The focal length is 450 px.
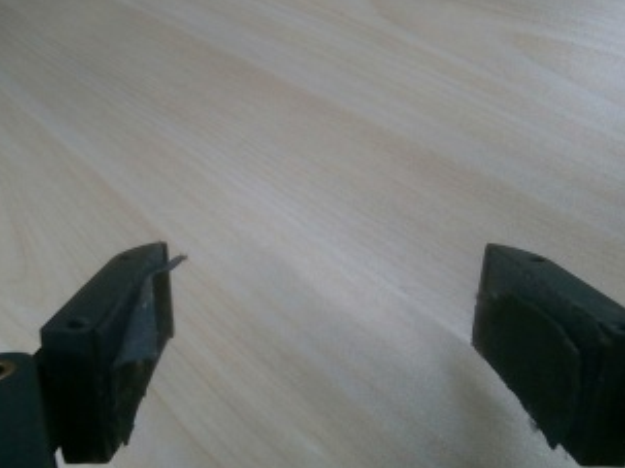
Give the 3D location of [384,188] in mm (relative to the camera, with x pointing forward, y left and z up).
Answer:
(158, -25, 16)

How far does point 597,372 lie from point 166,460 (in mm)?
110

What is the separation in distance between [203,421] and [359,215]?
0.082 meters

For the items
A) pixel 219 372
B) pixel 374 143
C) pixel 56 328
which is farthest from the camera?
pixel 374 143

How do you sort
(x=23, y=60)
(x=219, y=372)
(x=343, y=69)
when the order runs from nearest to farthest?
(x=219, y=372), (x=343, y=69), (x=23, y=60)

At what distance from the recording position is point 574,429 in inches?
2.67

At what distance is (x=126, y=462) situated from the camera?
124 mm

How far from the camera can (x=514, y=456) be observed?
0.371ft

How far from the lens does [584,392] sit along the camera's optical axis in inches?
2.59

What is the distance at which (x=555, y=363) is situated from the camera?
0.233ft

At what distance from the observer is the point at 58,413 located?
65 mm

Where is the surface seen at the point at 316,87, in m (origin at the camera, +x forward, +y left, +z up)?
(0.188, -0.001, 0.061)

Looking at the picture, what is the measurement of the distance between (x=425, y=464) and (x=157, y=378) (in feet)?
0.265

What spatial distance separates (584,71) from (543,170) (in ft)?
0.159

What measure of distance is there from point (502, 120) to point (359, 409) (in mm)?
112

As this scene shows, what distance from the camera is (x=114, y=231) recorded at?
16.7 cm

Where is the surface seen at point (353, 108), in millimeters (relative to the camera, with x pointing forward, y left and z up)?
(180, -16, 50)

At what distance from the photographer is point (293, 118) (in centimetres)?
18.2

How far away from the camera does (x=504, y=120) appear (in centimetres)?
16.5

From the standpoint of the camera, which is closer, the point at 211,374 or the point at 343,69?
the point at 211,374

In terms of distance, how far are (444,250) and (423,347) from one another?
0.105 ft

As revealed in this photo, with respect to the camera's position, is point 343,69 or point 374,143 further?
point 343,69
